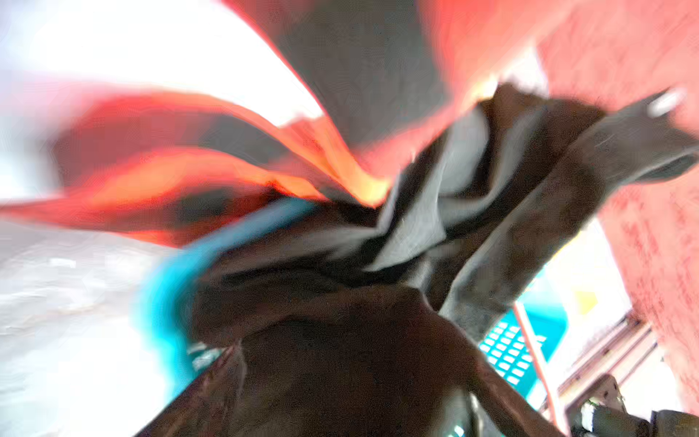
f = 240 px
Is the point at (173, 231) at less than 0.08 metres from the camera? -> no
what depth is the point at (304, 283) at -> Somewhere near 0.152 metres.
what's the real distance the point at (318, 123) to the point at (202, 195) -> About 0.106 metres.
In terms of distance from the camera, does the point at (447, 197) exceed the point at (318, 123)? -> yes
